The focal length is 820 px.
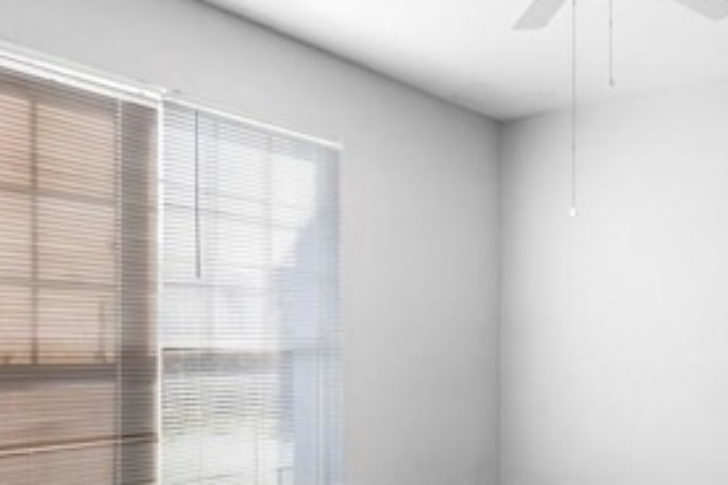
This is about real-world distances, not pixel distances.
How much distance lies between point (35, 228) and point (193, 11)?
3.71 ft

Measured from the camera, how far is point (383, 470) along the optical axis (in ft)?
14.0

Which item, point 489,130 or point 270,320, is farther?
point 489,130

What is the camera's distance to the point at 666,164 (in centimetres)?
439

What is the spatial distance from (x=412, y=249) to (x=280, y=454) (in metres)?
1.36

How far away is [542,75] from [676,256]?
120 centimetres

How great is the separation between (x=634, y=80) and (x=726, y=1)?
1729mm

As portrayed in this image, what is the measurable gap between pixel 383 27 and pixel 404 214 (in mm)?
1058

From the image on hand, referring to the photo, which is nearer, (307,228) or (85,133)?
(85,133)

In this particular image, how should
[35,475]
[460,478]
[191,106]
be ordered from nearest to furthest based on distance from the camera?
[35,475], [191,106], [460,478]

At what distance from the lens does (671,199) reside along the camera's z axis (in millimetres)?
4341

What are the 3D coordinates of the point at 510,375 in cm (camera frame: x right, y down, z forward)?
(91, 82, 498)

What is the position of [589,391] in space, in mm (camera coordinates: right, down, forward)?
(1307, 858, 4584)

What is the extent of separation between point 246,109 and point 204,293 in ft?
2.75

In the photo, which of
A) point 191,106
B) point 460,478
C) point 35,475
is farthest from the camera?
point 460,478

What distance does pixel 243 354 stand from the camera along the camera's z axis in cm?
376

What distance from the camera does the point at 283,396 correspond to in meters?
3.90

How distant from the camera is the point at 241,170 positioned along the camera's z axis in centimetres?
386

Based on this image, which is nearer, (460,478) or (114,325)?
(114,325)

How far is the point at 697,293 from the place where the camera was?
418 cm

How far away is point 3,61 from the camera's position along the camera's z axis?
3.18 meters

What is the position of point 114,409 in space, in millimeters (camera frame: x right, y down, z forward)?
(-921, 650, 3312)

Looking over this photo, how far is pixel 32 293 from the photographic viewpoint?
3144 millimetres
